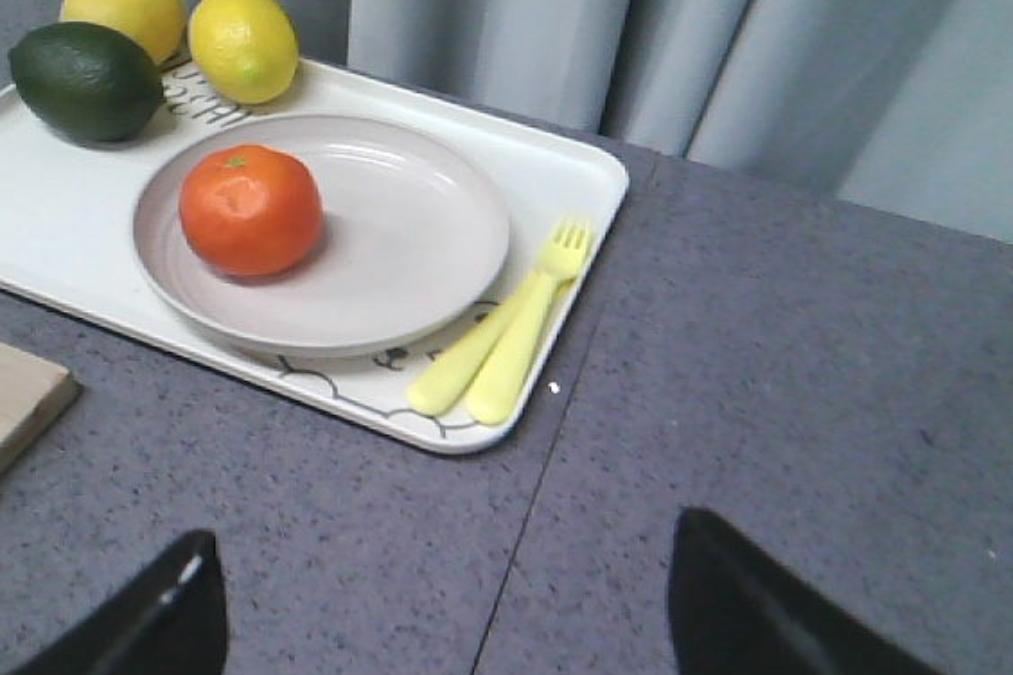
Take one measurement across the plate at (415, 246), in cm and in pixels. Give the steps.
Real size ≈ 20.0 cm
Edges: (133, 236), (509, 236)
Size in the image = 509 − 133 = 376 px
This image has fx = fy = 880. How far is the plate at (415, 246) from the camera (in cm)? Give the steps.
Depth = focal length × real size ÷ size in the image = 880 × 20.0 ÷ 376 = 46.8 cm
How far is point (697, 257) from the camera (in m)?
0.523
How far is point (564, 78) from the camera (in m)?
0.585
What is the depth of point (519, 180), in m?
0.564
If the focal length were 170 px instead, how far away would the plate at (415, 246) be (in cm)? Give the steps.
Depth = focal length × real size ÷ size in the image = 170 × 20.0 ÷ 376 = 9.0 cm
